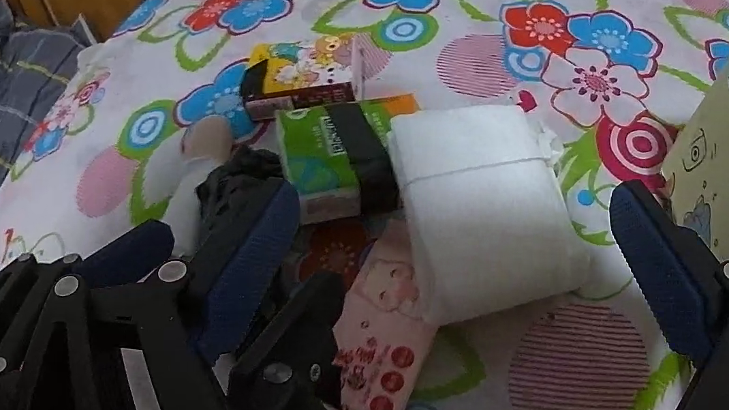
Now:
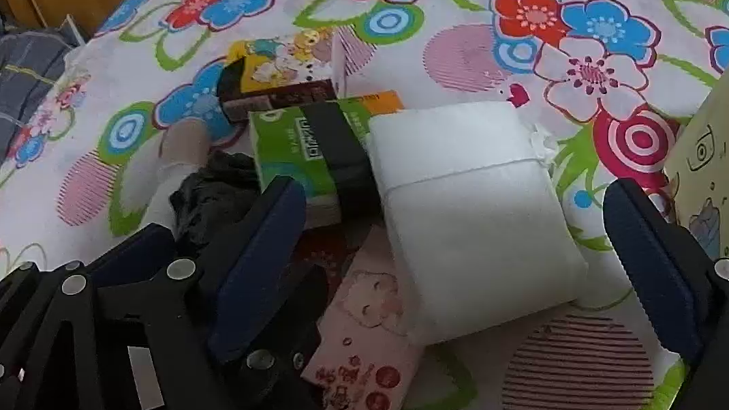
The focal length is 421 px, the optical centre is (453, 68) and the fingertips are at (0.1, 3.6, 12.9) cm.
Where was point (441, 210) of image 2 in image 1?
[455, 203]
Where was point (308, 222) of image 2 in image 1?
[331, 213]
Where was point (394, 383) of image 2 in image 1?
[408, 362]
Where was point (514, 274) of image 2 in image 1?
[521, 262]
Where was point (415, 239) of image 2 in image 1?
[431, 228]
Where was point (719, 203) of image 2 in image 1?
[709, 199]
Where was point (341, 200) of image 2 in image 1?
[362, 193]
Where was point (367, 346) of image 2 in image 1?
[383, 328]
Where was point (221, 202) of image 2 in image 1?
[248, 193]
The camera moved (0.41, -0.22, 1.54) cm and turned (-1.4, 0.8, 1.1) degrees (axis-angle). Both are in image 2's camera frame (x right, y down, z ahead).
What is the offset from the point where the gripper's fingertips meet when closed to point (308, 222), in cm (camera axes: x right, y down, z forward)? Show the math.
Match in image 1: (331, 213)
Lens distortion: too large to triangulate
Depth by eye ≈ 15.4 cm
Right of the camera ≈ -5.8 cm
Down from the camera ≈ 6.1 cm
From the fingertips = (right, down, depth) - fingertips = (-5.8, 6.1, 15.4) - (0.1, 3.6, 12.9) = (-5.9, 2.5, 2.5) cm
Is that point where the fingertips would close? no
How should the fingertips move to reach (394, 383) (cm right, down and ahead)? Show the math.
Match in image 1: (408, 362)
Lens distortion: too large to triangulate
Depth by eye ≈ 11.4 cm
Right of the camera ≈ -2.0 cm
Down from the camera ≈ 10.8 cm
From the fingertips = (right, down, depth) - fingertips = (-2.0, 10.8, 11.4) - (0.1, 3.6, 12.9) = (-2.1, 7.2, -1.5) cm
Is that point where the fingertips would close? no
